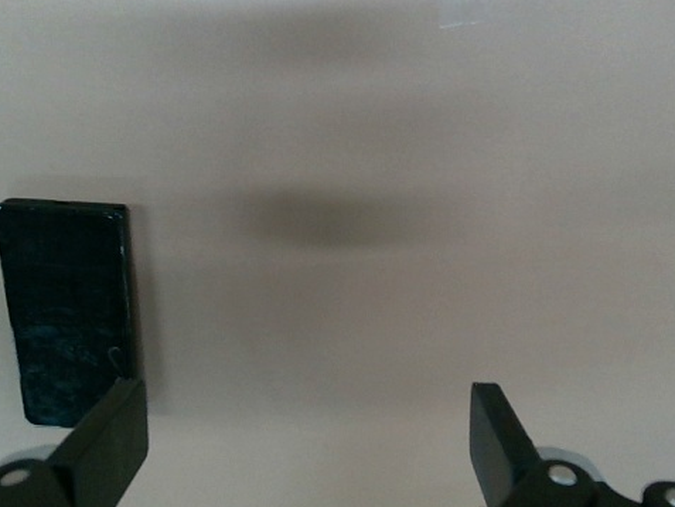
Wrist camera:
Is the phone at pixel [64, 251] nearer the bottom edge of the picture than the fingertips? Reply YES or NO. NO.
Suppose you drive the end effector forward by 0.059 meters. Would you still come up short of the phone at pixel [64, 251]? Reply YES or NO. YES.
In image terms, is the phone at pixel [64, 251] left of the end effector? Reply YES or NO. YES.
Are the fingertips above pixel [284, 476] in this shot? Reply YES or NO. YES.
